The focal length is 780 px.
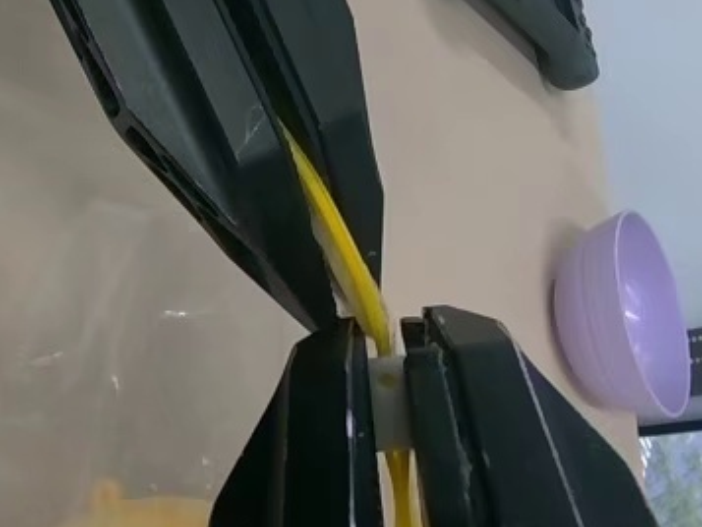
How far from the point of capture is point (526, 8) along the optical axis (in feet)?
1.62

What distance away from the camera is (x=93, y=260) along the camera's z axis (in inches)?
8.83

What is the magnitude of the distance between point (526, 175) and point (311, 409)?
0.48m

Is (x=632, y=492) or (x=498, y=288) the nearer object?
(x=632, y=492)

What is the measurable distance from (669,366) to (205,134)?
0.50 meters

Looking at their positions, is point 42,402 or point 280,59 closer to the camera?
point 280,59

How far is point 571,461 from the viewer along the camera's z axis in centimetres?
6.7

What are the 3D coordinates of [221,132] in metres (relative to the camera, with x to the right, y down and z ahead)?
(-0.016, -0.016, 0.097)

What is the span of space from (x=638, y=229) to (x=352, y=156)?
1.487 ft

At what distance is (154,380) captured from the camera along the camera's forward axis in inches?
9.10

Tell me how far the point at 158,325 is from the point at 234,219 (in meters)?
0.15

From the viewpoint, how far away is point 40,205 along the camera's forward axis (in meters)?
0.21

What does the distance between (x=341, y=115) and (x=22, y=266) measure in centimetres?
13.4

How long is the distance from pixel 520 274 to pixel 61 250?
324 mm

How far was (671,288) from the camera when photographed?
53.1 centimetres

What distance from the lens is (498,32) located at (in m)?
0.54

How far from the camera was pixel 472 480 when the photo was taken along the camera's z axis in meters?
0.07

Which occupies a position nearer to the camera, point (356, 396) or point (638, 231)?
point (356, 396)

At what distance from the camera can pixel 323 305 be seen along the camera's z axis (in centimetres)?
10.8

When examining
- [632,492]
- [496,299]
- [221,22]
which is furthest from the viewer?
[496,299]

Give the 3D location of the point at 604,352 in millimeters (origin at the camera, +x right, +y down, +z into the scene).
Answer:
(147, 52, 456)

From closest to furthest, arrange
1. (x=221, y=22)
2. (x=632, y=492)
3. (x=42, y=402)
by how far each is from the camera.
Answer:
(x=632, y=492)
(x=221, y=22)
(x=42, y=402)

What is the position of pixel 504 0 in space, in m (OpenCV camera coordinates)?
(0.094, -0.163, 0.484)
